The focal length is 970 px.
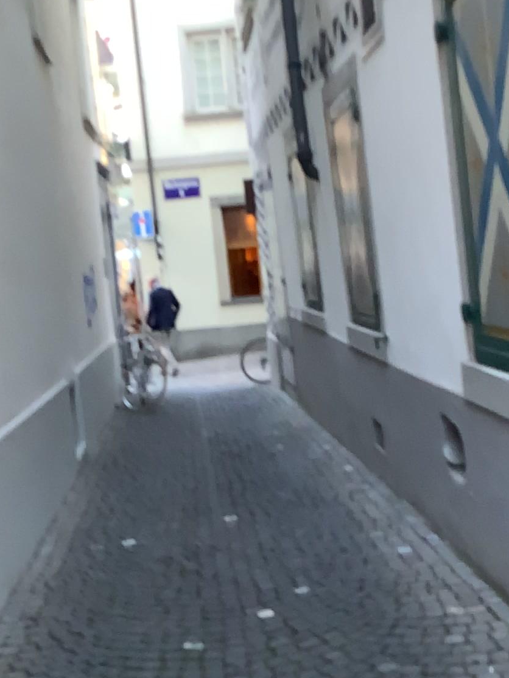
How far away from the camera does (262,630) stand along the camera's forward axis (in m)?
3.79

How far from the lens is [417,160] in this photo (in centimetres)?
441

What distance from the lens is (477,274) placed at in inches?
148

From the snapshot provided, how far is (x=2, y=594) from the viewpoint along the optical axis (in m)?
4.27

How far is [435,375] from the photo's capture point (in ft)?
14.1

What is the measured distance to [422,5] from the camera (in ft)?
12.9

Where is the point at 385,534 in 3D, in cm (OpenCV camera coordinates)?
(66, 98, 485)

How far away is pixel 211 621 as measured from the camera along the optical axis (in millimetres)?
3949

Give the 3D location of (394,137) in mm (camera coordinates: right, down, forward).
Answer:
(691, -994, 4733)

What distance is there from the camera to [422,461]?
4.90 meters

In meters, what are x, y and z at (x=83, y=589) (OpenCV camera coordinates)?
(-0.77, 1.14, 4.49)

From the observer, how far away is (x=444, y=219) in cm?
401
